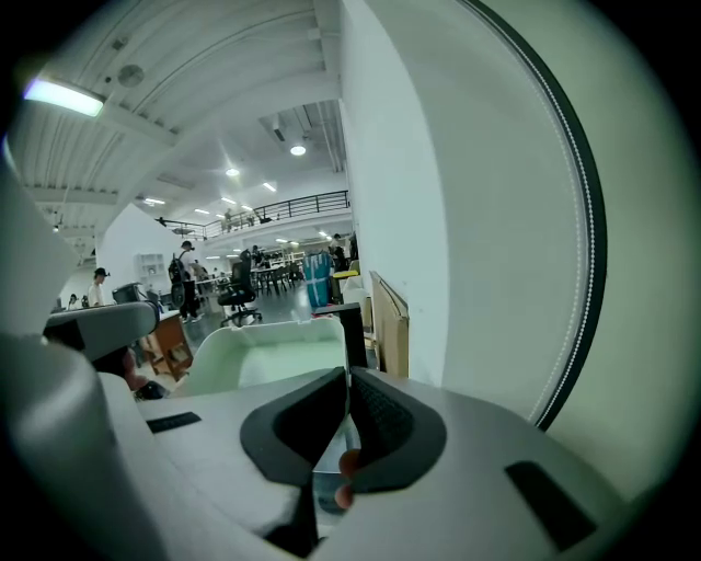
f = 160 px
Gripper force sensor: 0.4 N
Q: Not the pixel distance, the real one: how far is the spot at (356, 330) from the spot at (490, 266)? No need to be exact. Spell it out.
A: Thirty-one centimetres.
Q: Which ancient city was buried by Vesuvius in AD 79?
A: Pompeii
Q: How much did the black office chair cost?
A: I can't tell the chair's price from a photo.
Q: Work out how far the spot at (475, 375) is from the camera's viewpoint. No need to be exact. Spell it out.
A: Eleven centimetres.
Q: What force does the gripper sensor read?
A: 0.4 N
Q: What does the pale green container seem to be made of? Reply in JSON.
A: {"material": "plastic"}
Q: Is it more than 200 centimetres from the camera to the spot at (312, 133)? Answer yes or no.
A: Yes.
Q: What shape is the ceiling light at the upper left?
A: A long rectangle
